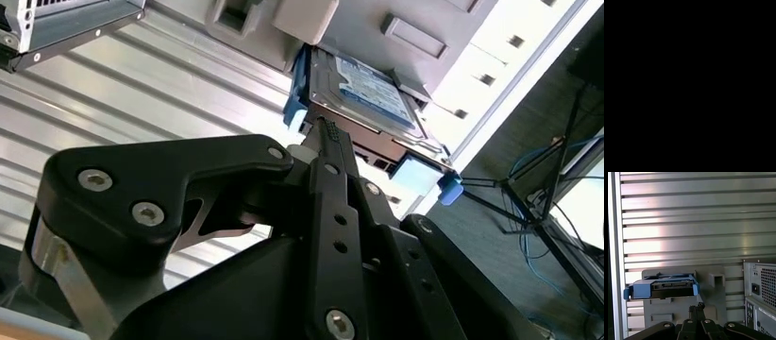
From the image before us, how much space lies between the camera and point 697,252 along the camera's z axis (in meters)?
0.374

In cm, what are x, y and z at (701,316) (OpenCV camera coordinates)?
(0.9, 5.9, 13.3)

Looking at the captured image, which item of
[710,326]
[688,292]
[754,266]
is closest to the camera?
[710,326]

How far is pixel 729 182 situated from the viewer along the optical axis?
0.381 m

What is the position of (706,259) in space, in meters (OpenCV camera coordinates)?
(0.040, 0.009, 0.376)

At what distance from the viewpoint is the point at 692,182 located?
375 mm

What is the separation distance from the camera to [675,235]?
372mm

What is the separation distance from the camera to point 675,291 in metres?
0.216

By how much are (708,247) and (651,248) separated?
0.154 meters

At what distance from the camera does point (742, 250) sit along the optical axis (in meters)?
0.382

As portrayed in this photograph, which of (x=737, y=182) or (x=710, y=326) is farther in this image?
(x=737, y=182)

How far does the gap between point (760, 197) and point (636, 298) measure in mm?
399

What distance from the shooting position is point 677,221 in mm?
373

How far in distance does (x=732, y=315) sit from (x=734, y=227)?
23.8 cm

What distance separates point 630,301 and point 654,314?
0.073 m

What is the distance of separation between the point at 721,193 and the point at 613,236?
31.4 centimetres

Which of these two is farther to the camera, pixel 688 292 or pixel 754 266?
pixel 754 266

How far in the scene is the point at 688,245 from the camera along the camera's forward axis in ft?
1.225

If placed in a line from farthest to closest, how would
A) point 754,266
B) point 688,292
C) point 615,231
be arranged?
point 615,231, point 754,266, point 688,292

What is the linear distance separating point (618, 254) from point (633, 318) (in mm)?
174

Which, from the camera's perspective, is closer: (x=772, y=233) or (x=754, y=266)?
(x=754, y=266)

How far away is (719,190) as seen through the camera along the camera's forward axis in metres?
0.380

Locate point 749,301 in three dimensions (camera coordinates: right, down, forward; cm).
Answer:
(14.2, 11.3, 34.5)
